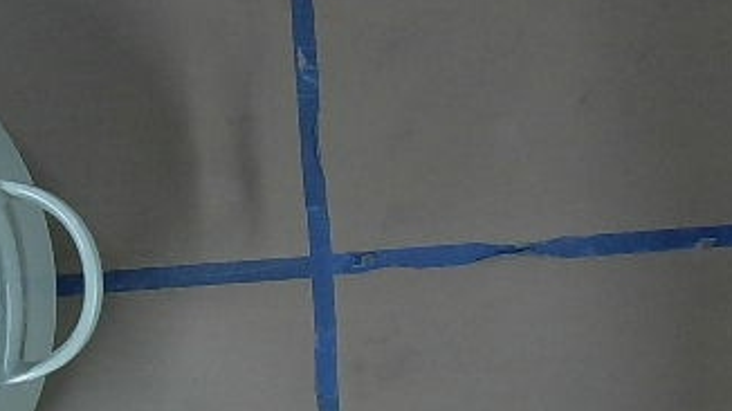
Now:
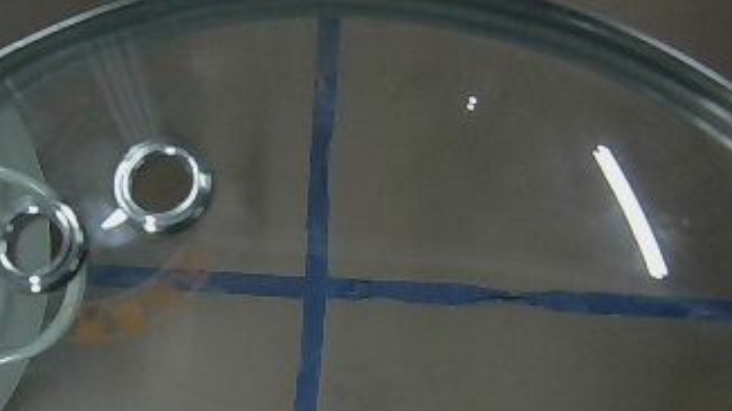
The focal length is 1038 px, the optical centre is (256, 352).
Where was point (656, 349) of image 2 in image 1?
[668, 282]
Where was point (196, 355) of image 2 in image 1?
[212, 349]
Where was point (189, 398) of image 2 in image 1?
[211, 393]
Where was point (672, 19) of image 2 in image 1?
out of view
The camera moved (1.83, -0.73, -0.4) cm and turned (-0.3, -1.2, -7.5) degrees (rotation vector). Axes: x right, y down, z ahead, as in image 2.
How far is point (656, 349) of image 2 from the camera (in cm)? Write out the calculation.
Match in image 1: (668, 282)
Lens distortion: small
With the camera's turn undone = (668, 282) rotated by (0.3, 1.2, 7.5) degrees = (699, 332)
Shift in x = 699 - 656 = 43 px
Pixels from centre = 699 - 256 = 443 px
Depth = (focal length × move right - pixels from centre × move ahead) / shift = (1038 × 1.83 - 443 × (-0.4)) / 43 = (1899.54 - (-177.2)) / 43 = 2076.74 / 43 = 48.3 cm
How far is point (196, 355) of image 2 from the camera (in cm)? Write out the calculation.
Match in image 1: (212, 349)
Lens distortion: small
With the camera's turn undone = (212, 349) rotated by (0.3, 1.2, 7.5) degrees = (235, 339)
Shift in x = 235 - 196 = 39 px
Pixels from centre = 235 - 256 = -21 px
Depth = (focal length × move right - pixels from centre × move ahead) / shift = (1038 × 1.83 - (-21) × (-0.4)) / 39 = (1899.54 - 8.4) / 39 = 1891.14 / 39 = 48.5 cm
